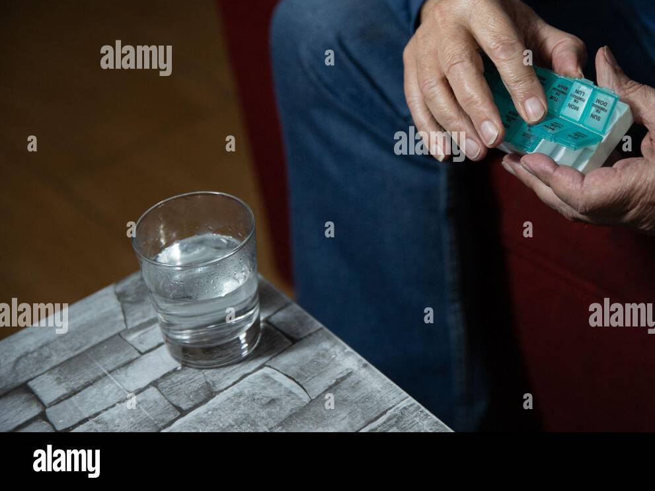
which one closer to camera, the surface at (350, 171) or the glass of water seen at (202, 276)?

the glass of water seen at (202, 276)

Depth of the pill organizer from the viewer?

0.819 m

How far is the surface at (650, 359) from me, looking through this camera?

0.974 m

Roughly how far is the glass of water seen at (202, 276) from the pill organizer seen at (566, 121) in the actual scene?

0.237 m

